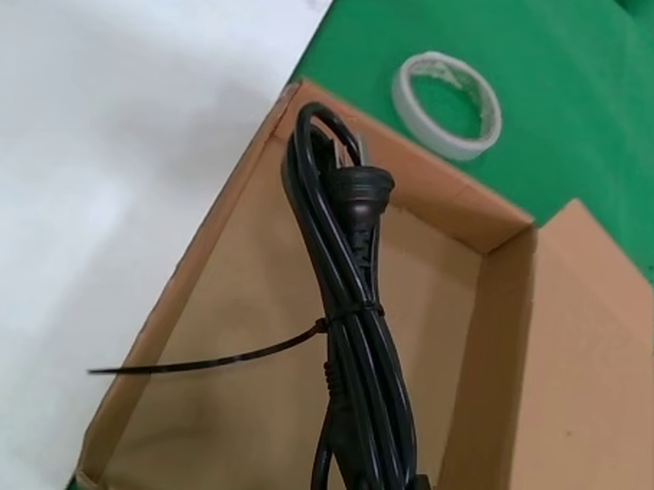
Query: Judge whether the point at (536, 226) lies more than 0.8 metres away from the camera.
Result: no
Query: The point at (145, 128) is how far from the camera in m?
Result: 0.330 metres
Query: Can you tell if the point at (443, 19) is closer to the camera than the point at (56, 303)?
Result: no
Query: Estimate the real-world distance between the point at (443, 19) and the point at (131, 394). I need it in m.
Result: 0.406 metres
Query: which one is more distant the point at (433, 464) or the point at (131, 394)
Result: the point at (433, 464)
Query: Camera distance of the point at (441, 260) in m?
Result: 0.383 metres
